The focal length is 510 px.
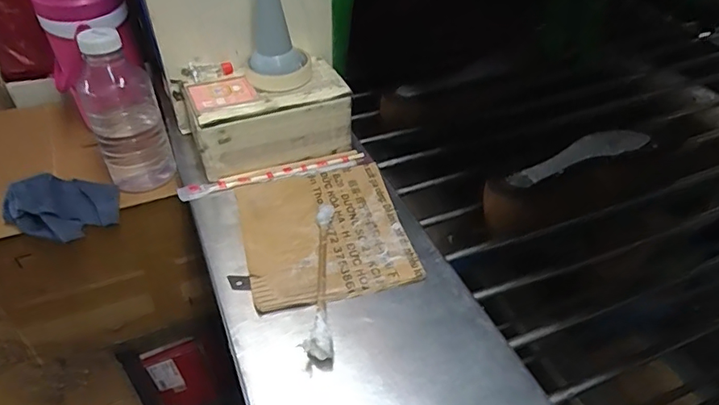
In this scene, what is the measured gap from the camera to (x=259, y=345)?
0.472 m

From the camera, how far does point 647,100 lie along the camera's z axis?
0.923 m

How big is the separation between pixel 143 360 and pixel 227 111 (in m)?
0.633

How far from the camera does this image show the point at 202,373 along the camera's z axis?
1.088 meters

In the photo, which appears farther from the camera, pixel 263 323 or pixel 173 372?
pixel 173 372

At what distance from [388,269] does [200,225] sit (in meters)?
0.235

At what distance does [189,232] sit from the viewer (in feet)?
2.671

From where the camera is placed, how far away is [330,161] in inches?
26.59

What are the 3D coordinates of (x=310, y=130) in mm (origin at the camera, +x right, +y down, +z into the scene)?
(-62, -92, 653)

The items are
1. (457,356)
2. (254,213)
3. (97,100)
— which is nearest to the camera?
(457,356)

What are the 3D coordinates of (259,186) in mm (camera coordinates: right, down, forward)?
(-123, -19, 635)

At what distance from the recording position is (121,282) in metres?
0.825

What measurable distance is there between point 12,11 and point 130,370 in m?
0.694

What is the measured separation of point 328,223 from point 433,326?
0.164 m

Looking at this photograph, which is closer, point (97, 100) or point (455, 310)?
point (455, 310)

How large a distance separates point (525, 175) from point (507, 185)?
0.028 metres

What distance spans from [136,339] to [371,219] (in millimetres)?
580

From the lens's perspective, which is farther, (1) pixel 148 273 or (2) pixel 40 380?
(2) pixel 40 380

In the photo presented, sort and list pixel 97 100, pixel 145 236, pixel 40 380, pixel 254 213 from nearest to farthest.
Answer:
1. pixel 254 213
2. pixel 97 100
3. pixel 145 236
4. pixel 40 380

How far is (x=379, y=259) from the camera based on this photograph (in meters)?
0.543

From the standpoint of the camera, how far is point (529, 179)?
0.644 metres

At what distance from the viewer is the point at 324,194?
621 millimetres

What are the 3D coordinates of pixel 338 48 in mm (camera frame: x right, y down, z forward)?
(-33, -234, 783)
